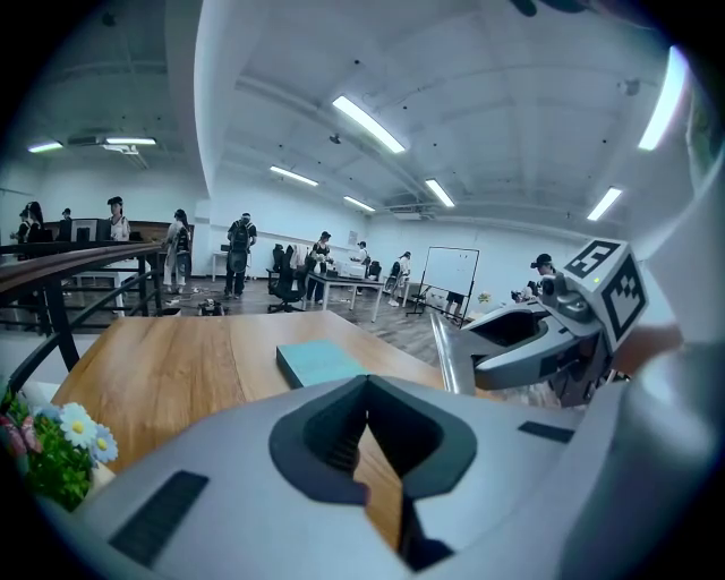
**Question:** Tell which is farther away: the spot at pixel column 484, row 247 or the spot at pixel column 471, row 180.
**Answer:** The spot at pixel column 484, row 247

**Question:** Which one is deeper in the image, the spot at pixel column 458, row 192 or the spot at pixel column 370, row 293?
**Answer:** The spot at pixel column 370, row 293

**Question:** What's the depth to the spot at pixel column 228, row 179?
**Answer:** 3.39 m

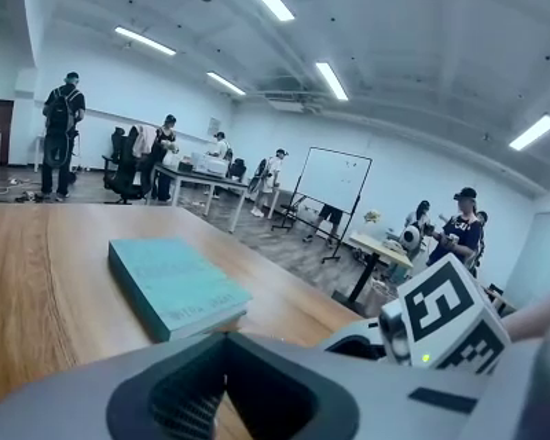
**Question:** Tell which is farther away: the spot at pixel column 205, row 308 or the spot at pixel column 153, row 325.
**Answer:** The spot at pixel column 205, row 308

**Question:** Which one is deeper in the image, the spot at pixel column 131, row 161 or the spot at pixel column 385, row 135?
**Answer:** The spot at pixel column 385, row 135

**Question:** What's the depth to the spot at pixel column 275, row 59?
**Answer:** 3.76 m

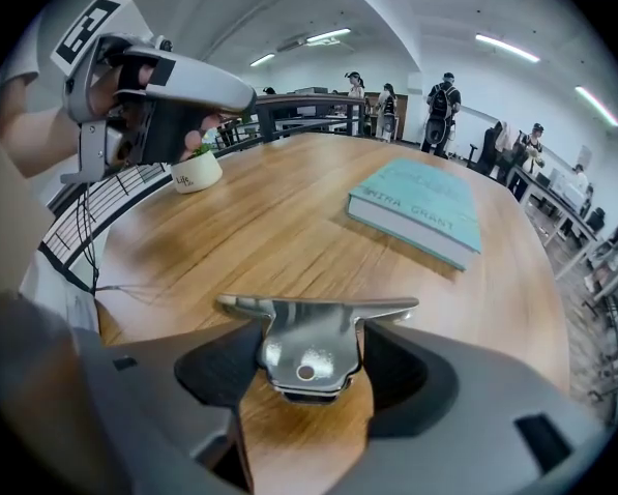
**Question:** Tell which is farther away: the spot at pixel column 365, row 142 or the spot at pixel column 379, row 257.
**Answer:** The spot at pixel column 365, row 142

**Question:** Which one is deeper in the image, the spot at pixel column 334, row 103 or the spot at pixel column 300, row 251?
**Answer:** The spot at pixel column 334, row 103

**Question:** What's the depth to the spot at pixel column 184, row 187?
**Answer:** 0.30 m

